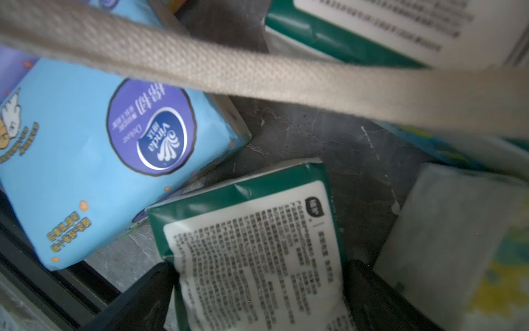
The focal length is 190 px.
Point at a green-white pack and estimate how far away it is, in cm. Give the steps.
Position in the image: (258, 243)
Endpoints: (179, 278), (340, 241)
Size in the image = √((340 − 179)² + (278 − 241)²) = 165 px
True size ≈ 7.9 cm
Distance = focal length × true size ÷ size in the image = 190 × 7.9 ÷ 165 = 9.1 cm
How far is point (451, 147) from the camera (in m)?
0.090
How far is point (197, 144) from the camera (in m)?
0.086
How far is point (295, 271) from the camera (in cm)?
8.7
